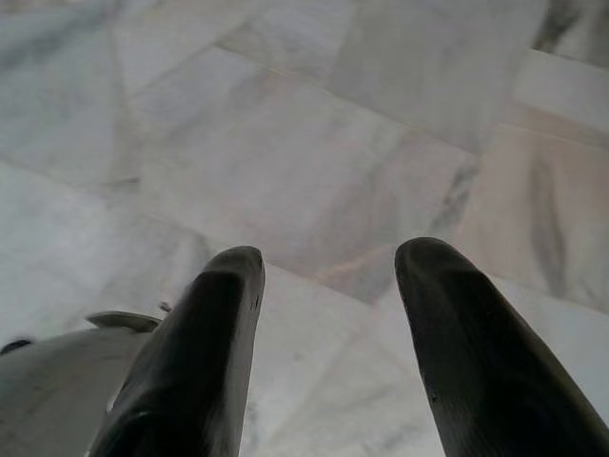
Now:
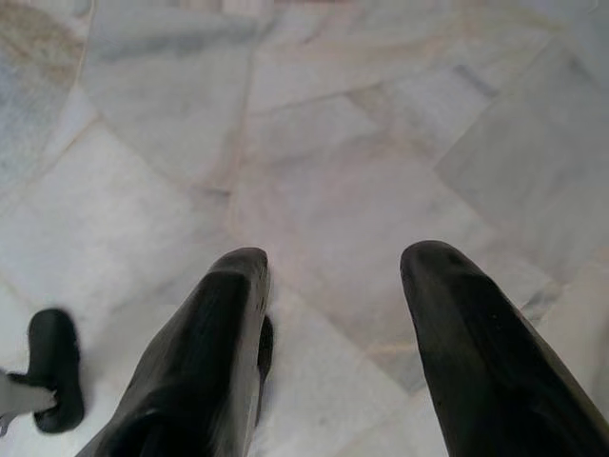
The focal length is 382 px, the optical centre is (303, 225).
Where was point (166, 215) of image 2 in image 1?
[83, 221]
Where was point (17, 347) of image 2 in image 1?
out of view
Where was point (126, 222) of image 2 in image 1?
[47, 240]
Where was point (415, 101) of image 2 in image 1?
[286, 27]
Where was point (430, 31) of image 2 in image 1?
out of view
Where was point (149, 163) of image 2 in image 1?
[49, 176]
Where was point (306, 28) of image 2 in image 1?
out of view
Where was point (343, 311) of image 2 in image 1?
[282, 250]
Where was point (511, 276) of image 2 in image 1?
[431, 163]
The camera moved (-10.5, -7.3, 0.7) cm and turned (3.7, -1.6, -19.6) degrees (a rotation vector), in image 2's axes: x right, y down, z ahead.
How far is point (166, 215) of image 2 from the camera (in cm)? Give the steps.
In image 1: (83, 221)
Lens distortion: small
Without the rotation = (83, 221) rotated by (-3.7, 1.6, 19.6) degrees = (107, 175)
Parallax in x = 107 - 166 = -59 px
Pixels from centre = 107 - 303 = -196 px
Depth = (focal length × move right - pixels from centre × move ahead) / parallax = (382 × (-10.5) - (-196) × 0.7) / (-59) = (-4011 - (-137.2)) / (-59) = -3873.8 / (-59) = 65.7 cm
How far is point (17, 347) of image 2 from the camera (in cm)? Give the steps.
In image 1: out of view, so can't triangulate
Depth ≈ 62.6 cm
